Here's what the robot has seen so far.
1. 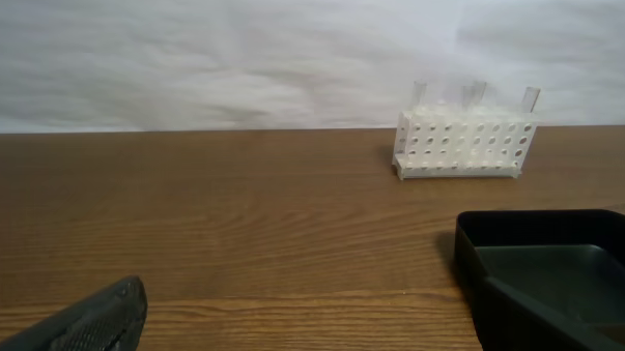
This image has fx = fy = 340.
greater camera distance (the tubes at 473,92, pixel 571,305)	tubes at 473,92
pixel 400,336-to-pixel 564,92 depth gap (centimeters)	37
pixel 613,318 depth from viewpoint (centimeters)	29
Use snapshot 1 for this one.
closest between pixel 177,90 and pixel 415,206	pixel 415,206
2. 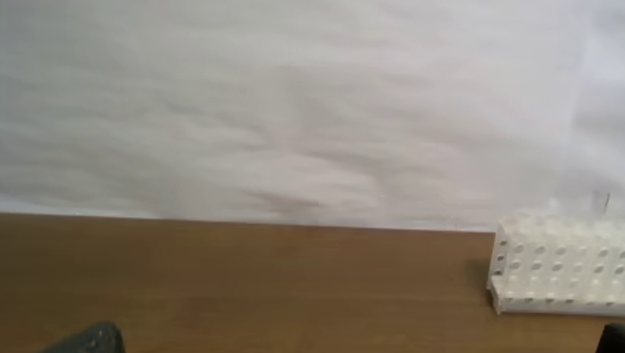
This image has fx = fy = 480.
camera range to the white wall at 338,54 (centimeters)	59
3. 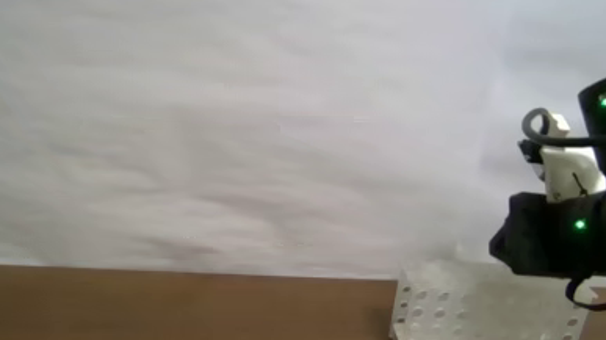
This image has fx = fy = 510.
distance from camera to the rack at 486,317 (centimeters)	51
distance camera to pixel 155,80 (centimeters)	59
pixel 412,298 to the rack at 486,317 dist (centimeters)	8
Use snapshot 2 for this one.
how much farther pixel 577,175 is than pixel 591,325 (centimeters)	15
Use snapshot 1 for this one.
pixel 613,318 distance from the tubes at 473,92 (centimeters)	44
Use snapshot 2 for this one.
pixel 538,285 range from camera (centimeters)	49
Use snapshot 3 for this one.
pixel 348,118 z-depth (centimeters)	63
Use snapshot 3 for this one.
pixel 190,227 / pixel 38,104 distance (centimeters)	24
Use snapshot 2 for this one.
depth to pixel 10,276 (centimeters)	57
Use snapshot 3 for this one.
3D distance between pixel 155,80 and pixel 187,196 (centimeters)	15
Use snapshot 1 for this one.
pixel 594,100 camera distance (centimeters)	65
